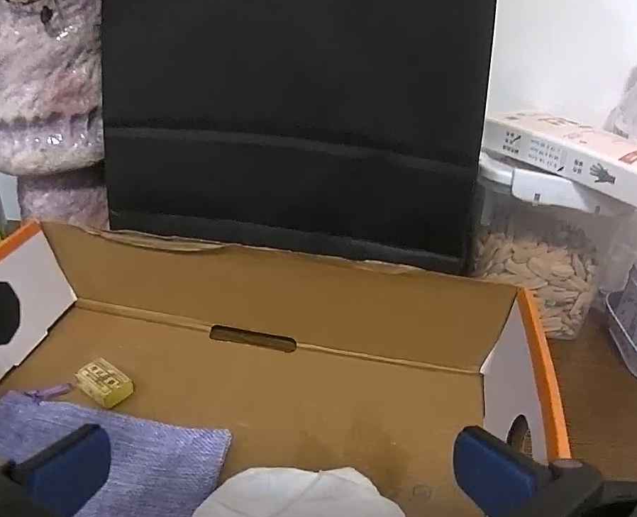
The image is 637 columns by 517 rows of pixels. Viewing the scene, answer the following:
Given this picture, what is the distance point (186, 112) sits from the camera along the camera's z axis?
33.2 cm

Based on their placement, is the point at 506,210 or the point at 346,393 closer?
the point at 346,393

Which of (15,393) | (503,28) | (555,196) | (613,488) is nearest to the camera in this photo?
(613,488)

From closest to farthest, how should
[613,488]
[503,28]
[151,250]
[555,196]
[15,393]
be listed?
1. [613,488]
2. [15,393]
3. [555,196]
4. [151,250]
5. [503,28]

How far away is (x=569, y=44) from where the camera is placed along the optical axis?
0.361 metres

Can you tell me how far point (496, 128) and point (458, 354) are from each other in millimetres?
149

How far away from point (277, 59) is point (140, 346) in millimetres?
203

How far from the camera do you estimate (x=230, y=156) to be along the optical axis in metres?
0.340

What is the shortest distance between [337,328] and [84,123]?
0.235m

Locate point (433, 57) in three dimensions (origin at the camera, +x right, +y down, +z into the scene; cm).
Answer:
(6.5, -11.4, 27.8)

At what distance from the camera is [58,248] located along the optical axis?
34.5 cm

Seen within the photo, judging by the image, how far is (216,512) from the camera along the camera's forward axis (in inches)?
8.14

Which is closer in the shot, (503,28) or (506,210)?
(506,210)

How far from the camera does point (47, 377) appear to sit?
29.6 centimetres

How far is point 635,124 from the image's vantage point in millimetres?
355

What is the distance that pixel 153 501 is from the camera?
0.222 metres

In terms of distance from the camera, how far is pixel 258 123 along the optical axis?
32.6cm

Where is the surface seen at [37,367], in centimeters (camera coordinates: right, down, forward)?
(-18.2, 6.8, 30.4)

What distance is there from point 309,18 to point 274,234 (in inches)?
5.76

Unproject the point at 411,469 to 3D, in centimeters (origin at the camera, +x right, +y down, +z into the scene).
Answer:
(5.0, 11.0, 26.0)

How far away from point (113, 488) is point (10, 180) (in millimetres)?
295

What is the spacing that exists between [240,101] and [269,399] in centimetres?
18.4

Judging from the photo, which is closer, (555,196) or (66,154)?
(555,196)
